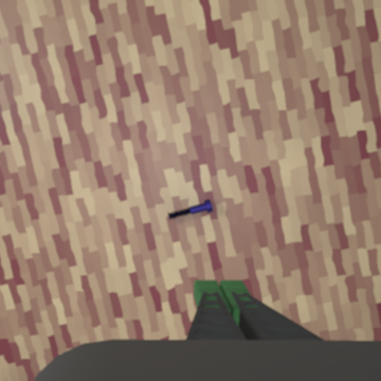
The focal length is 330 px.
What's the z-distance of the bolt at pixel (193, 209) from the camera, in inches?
12.0 in

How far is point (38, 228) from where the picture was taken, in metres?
0.306 m

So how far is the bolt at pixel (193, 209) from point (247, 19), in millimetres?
177 mm

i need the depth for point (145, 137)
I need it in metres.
0.304 m

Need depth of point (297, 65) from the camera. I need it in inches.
12.1 in

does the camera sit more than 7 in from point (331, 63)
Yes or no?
yes

